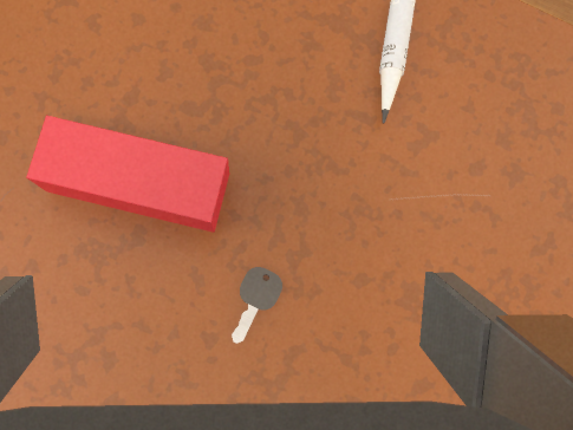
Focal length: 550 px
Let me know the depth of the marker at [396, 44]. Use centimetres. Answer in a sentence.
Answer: The camera is 34.4 cm from the marker at [396, 44].
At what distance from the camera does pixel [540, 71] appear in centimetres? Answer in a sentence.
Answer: The camera is 36.4 cm from pixel [540, 71].
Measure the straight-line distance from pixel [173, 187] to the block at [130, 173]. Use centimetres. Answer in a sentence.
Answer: I get 2.5 cm.
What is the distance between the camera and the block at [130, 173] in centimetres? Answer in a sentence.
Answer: That's 29.6 cm.
